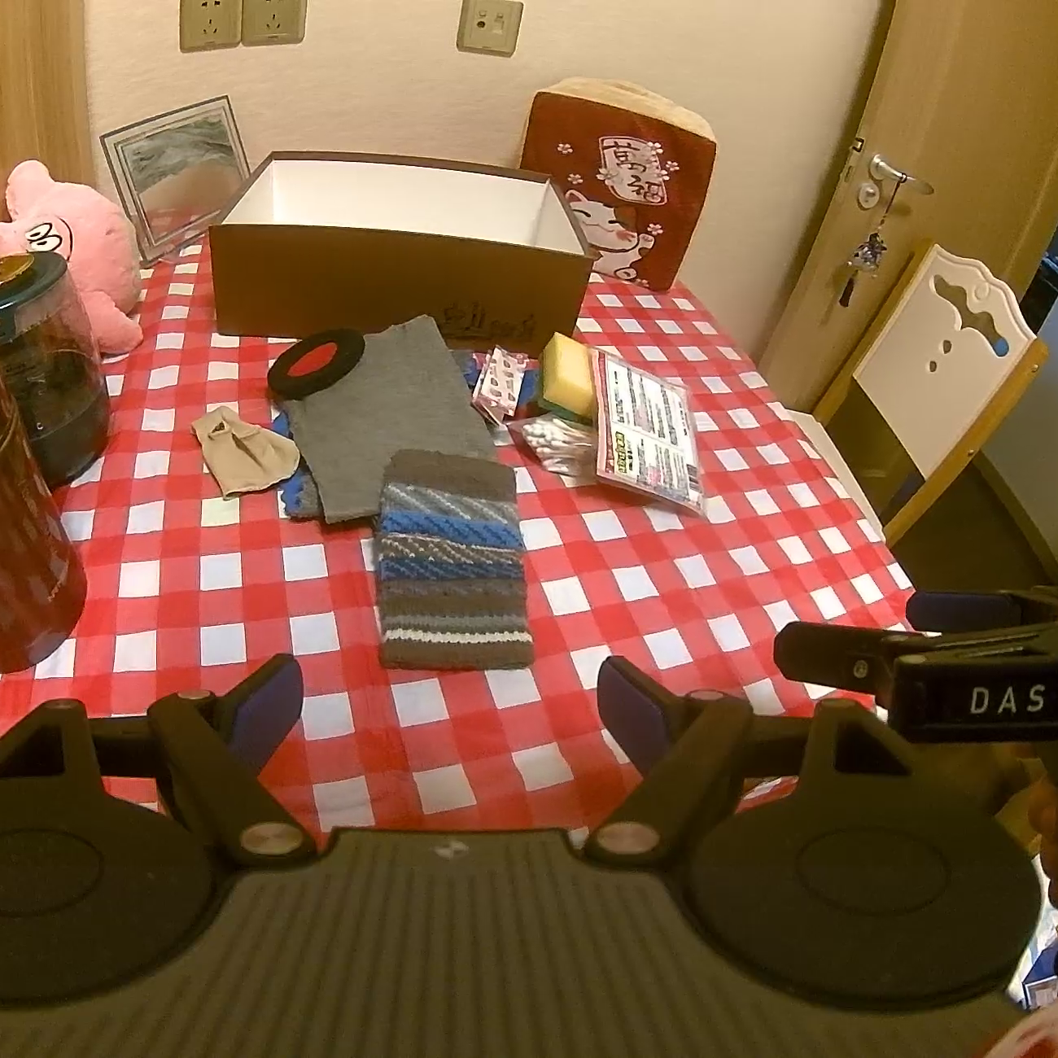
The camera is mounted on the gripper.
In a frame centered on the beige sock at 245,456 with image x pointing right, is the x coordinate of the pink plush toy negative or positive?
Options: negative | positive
negative
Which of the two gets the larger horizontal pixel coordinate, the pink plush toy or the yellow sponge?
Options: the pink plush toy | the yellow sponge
the yellow sponge
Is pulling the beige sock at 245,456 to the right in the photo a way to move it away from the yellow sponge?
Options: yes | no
no
